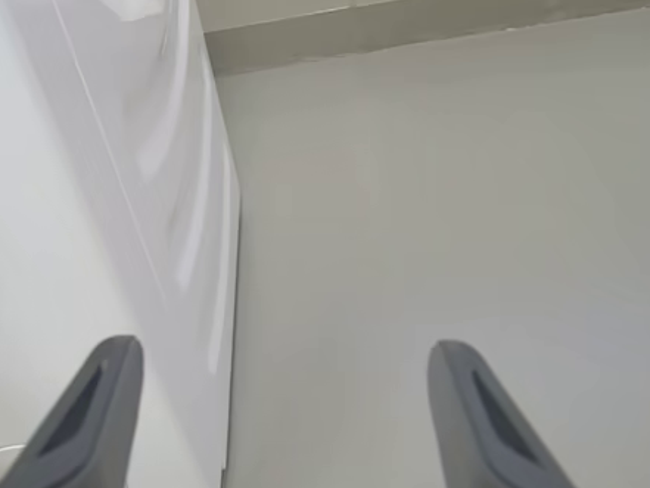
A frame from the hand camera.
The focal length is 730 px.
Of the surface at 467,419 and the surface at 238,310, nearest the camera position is the surface at 467,419.
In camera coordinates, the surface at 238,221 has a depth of 29.3 inches.
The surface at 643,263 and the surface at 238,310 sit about 14.2 inches from each other.
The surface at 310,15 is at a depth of 40.0 inches.
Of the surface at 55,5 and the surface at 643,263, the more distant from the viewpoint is the surface at 643,263.
